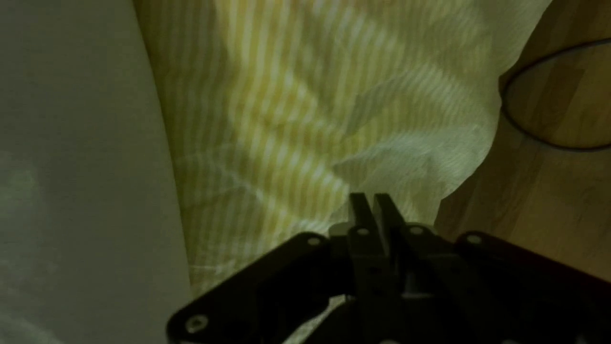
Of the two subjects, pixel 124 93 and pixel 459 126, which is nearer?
pixel 124 93

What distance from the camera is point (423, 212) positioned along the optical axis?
1.182 ft

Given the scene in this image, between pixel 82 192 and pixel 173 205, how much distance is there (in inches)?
1.75

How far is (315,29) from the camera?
0.577 ft

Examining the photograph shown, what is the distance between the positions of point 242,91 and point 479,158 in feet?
0.946

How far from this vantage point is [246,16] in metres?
0.169

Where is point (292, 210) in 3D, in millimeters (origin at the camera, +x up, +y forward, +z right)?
(-23, 216, -9)

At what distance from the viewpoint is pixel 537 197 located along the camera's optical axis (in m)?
0.893

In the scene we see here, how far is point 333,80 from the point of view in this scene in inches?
7.51

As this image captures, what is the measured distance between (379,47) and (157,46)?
119 mm

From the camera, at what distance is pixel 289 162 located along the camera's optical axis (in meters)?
0.203

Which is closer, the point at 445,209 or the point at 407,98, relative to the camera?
the point at 407,98

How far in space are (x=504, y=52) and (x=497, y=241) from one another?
30.5 centimetres

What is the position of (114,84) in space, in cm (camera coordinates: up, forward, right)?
(4.0, 15.8, -8.7)

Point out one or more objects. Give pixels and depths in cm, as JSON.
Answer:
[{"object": "blanket", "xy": [281, 144], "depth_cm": 19.7}]

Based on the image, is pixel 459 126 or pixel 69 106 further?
pixel 459 126

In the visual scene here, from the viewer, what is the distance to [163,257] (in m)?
0.193

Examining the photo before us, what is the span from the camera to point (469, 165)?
376 millimetres
